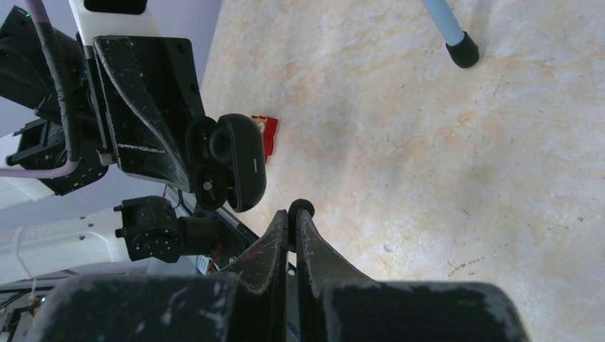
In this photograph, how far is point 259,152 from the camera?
20.2 cm

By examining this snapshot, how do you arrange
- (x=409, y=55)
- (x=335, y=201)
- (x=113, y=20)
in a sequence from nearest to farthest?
(x=113, y=20) < (x=409, y=55) < (x=335, y=201)

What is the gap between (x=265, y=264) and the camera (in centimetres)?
8.3

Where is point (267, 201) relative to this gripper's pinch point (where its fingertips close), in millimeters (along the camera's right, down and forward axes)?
(-46, 20, 293)

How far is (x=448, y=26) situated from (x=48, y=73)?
1.062ft

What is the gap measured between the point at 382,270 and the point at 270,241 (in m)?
0.220

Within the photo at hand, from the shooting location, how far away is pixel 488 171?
23.4cm

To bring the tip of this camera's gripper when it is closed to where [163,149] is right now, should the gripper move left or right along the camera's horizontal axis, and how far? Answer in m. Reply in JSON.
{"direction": "left", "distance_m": 0.093}

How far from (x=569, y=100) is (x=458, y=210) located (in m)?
0.104

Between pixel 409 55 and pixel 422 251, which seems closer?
pixel 422 251

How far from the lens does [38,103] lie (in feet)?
0.894

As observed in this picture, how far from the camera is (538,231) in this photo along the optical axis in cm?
20.6

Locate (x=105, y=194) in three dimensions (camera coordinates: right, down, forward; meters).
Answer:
(-0.441, 0.047, 0.684)

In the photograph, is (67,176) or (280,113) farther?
(280,113)

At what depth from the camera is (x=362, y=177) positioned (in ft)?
1.061

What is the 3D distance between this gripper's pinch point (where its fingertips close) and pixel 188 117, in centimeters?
13.2

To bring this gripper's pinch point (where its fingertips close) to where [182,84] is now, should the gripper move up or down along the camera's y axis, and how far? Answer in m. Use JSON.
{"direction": "up", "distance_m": 0.089}

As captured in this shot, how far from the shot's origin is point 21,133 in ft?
1.015

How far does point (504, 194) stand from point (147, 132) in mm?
266

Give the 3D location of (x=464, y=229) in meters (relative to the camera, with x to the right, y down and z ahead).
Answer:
(0.127, 0.045, 0.242)

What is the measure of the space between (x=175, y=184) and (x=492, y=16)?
0.279 meters

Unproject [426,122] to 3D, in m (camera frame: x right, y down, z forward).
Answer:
(0.112, -0.046, 0.277)

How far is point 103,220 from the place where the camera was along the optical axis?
1.350 feet

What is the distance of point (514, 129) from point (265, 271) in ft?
0.751

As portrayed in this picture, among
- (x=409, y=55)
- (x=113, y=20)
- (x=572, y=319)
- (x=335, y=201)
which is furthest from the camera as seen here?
(x=335, y=201)

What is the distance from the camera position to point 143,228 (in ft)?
1.364
